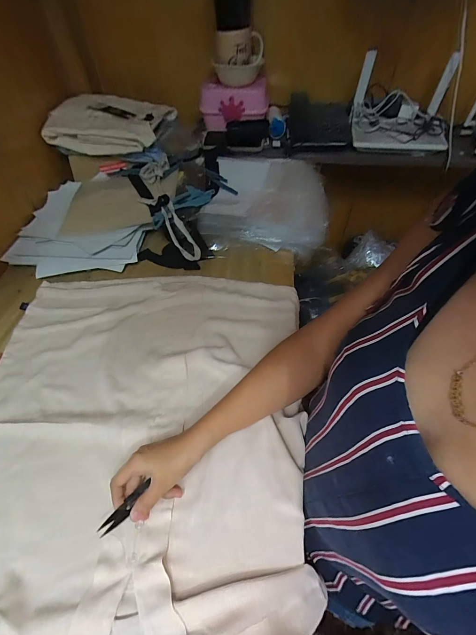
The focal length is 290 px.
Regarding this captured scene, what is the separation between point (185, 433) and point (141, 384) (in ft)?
0.469

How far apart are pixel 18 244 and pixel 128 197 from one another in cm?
25.6

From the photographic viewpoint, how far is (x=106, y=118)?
790 millimetres

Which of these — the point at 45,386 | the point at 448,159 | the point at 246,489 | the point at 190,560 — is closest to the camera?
the point at 190,560

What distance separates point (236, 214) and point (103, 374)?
0.423 m

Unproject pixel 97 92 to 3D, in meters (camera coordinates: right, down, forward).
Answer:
(-0.366, -0.569, 0.839)

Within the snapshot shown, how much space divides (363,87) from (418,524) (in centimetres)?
100.4

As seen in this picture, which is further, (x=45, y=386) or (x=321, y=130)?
(x=321, y=130)

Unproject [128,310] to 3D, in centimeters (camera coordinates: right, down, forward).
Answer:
(-20.4, -0.5, 54.6)

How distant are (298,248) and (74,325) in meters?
0.467

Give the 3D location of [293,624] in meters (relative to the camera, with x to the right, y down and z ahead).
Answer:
(0.055, 0.309, 0.255)

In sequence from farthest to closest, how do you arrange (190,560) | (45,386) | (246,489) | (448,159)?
(448,159) > (45,386) > (246,489) > (190,560)

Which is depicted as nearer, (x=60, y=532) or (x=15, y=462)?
(x=60, y=532)

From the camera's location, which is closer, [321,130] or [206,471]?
[206,471]

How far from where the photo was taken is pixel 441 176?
33.29 inches

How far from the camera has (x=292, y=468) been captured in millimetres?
355

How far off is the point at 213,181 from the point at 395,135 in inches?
18.91

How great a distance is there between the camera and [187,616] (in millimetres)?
254

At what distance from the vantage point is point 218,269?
627 mm

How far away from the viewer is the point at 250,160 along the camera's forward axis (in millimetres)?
786

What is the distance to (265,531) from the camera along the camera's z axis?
1.033 ft

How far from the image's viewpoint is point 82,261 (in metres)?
0.618

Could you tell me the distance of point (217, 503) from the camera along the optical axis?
1.095ft
